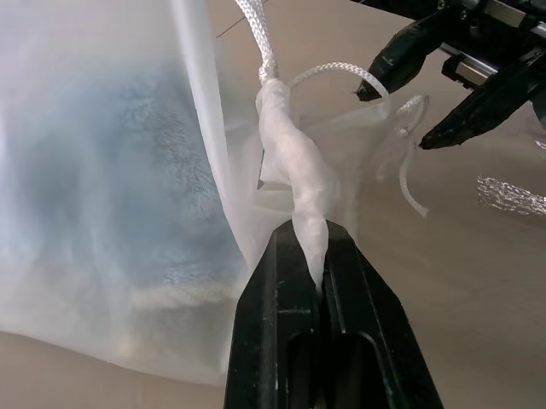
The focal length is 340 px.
1. What depth does the camera see point (322, 218) at in inches? Number only.
2.9
2. What depth does the camera see point (126, 365) at in inches? Number only.
5.3
3. What depth does the camera see point (306, 259) at in inches? Number only.
2.7
